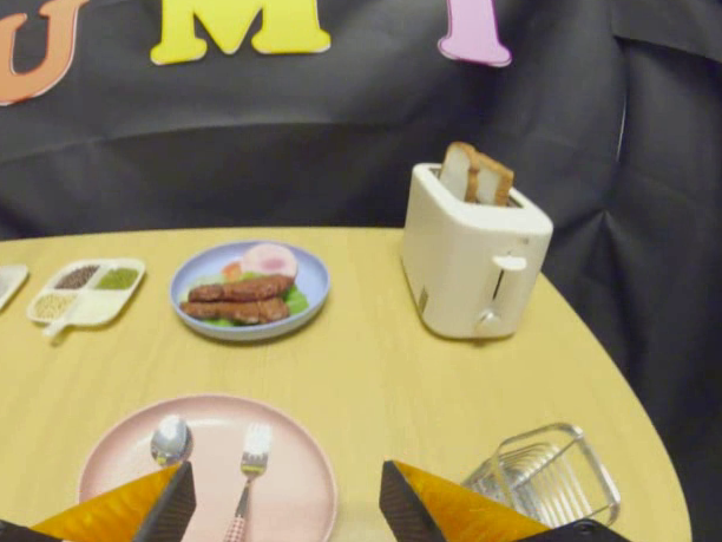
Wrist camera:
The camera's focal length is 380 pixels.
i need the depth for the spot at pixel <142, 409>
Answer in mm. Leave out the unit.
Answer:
266
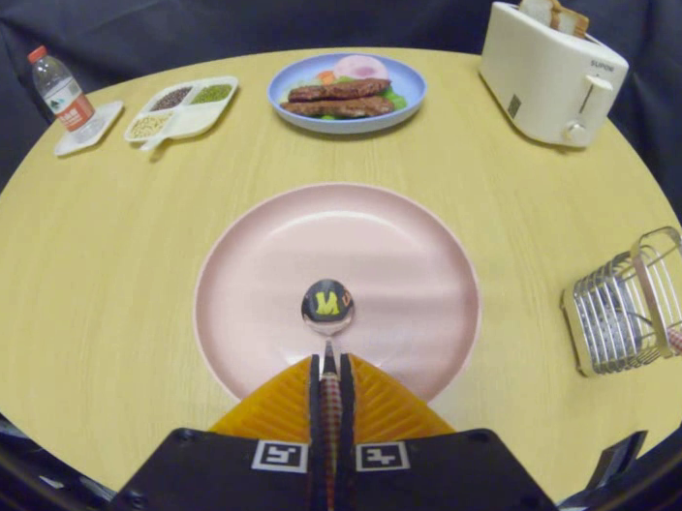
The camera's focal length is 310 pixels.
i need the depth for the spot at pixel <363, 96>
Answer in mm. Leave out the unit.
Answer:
316
